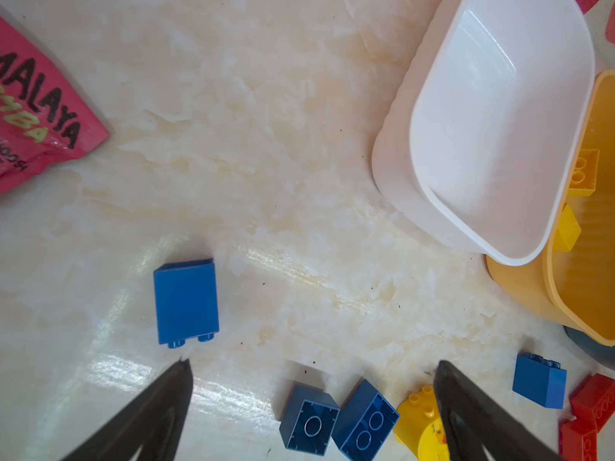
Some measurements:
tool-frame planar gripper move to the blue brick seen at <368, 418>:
4.5 cm to the right and 12.9 cm down
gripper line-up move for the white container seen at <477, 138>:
18.1 cm to the right and 4.2 cm up
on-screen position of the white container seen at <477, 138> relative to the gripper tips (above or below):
above
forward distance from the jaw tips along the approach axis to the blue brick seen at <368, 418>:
5.5 cm
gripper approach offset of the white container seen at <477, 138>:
22.3 cm
